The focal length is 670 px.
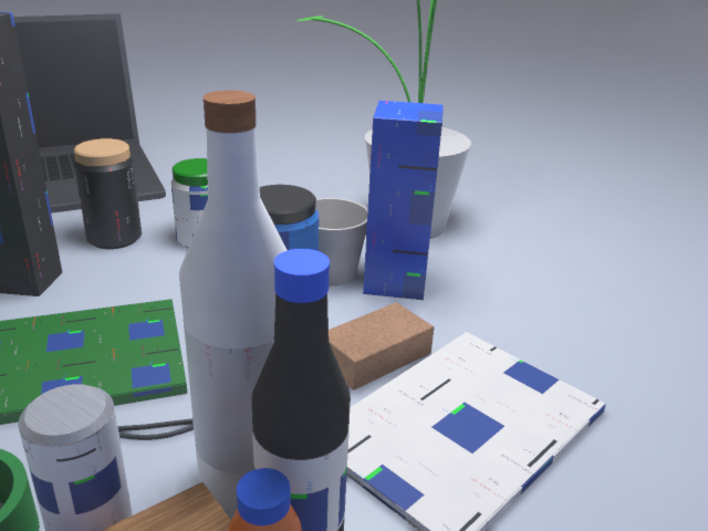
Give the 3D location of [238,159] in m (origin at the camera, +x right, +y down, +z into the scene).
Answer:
(-0.068, -0.062, 0.389)

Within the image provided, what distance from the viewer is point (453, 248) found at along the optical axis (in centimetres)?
89.4

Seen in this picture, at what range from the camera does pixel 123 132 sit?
3.811 feet

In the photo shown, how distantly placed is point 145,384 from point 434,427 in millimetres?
261

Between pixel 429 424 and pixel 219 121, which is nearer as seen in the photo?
pixel 219 121

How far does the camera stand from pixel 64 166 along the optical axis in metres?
1.063

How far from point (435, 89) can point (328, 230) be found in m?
1.020

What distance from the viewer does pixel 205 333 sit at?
0.423 metres

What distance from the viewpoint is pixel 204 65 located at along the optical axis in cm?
178.2

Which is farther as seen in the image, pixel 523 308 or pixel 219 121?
pixel 523 308

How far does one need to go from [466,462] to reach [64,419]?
30.8cm

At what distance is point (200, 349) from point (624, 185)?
0.905m

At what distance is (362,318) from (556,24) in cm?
233.3

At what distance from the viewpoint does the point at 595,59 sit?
205.8cm

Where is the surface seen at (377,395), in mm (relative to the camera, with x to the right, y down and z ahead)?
(22, 118, 606)

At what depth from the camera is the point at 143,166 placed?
3.541ft

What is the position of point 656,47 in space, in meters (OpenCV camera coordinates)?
(1.026, -0.741, 2.282)

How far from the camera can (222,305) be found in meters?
0.409

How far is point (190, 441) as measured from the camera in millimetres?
558

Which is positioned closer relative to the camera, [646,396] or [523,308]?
[646,396]

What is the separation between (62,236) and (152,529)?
571 mm

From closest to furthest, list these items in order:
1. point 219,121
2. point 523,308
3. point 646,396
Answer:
1. point 219,121
2. point 646,396
3. point 523,308

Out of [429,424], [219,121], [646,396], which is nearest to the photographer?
[219,121]
